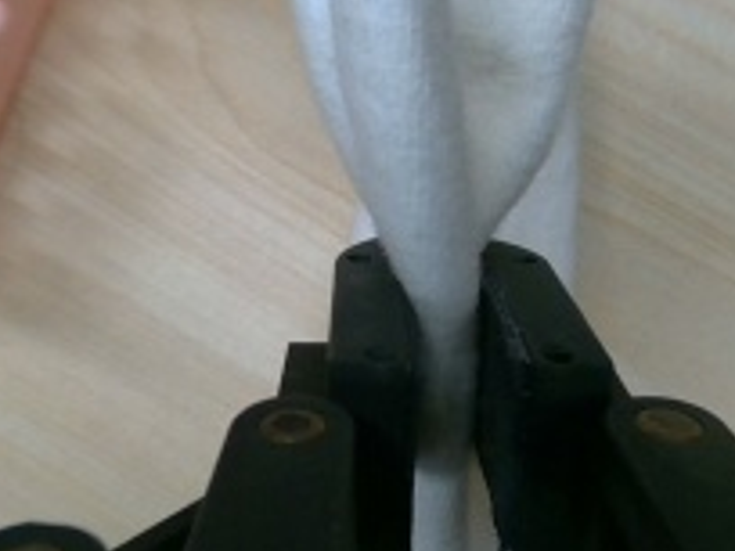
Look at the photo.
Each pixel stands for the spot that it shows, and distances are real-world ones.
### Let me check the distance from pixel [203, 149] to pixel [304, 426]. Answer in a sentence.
A straight line from pixel [203, 149] to pixel [304, 426] would be 11.9 cm long.

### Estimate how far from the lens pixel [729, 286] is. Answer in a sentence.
The camera is separated from pixel [729, 286] by 16.9 cm.

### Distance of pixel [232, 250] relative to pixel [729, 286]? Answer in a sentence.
The segment joining pixel [729, 286] and pixel [232, 250] has a length of 11.1 cm.

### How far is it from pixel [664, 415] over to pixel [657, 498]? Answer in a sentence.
Going straight from pixel [664, 415] to pixel [657, 498] covers 1.4 cm.

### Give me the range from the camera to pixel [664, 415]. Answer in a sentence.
The scene depth at pixel [664, 415] is 7.4 cm.

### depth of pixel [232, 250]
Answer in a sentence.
The camera sees pixel [232, 250] at a depth of 18.4 cm.

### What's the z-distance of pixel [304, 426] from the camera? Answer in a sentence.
The camera sees pixel [304, 426] at a depth of 7.3 cm.

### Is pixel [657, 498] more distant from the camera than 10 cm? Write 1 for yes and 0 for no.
0

